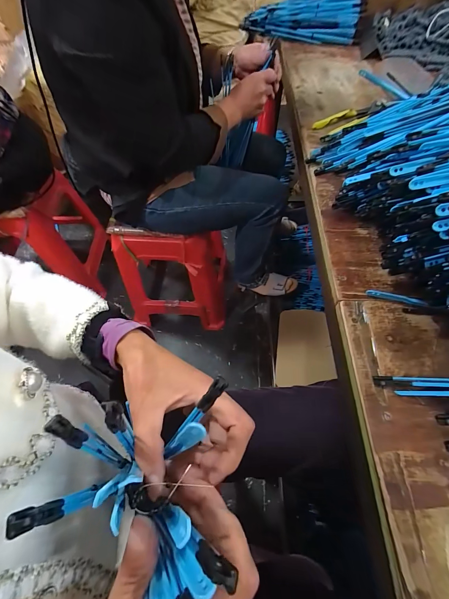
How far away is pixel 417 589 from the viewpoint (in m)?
0.207

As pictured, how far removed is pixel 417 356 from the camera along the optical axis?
0.981 ft

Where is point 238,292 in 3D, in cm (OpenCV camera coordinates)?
(6.8, -3.2, 131.2)

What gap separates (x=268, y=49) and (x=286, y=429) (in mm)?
741

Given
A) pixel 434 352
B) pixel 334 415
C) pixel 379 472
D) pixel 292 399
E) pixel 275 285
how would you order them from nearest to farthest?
pixel 379 472 → pixel 434 352 → pixel 334 415 → pixel 292 399 → pixel 275 285

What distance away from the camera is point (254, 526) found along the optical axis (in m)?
0.843

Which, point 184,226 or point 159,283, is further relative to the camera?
point 159,283

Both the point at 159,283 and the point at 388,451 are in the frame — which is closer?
the point at 388,451

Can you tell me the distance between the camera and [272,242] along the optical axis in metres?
1.343

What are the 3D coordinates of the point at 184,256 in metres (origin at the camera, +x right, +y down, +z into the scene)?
(-0.122, -0.128, 0.824)

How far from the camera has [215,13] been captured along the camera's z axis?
5.851 feet

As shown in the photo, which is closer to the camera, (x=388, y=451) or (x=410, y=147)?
(x=388, y=451)

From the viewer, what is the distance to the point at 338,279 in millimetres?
353

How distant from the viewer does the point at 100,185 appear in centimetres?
65.2

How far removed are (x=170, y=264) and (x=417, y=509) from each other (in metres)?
1.221

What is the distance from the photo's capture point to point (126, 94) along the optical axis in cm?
38.8

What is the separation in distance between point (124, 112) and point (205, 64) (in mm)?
346

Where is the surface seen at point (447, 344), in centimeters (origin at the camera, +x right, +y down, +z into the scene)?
(25.0, 5.0, 30.5)

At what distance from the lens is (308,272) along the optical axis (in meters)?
1.214

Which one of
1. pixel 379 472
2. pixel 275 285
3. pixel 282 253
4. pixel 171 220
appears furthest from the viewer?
pixel 282 253

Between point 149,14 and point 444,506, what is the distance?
67.1cm

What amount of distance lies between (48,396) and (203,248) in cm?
65.6

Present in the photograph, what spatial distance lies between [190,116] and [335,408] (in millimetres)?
568
